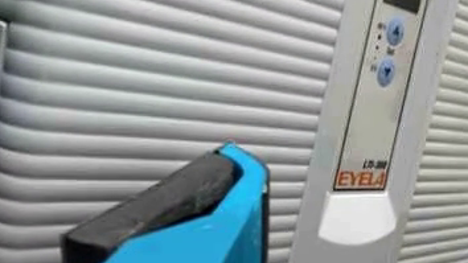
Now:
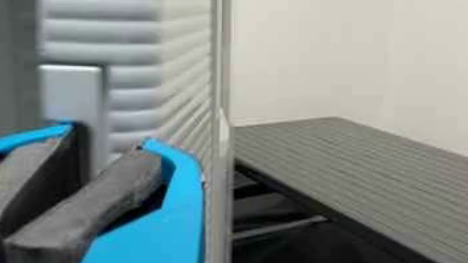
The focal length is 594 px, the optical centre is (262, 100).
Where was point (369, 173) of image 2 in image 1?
out of view
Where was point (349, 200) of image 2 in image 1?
out of view
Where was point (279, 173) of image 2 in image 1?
out of view
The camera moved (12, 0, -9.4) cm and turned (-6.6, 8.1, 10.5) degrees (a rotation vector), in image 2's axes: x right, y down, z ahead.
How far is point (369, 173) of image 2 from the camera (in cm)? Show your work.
In image 1: out of view, so can't triangulate
Estimated depth: about 59.4 cm
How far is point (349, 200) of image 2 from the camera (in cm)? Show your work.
In image 1: out of view, so can't triangulate
Estimated depth: about 51.1 cm
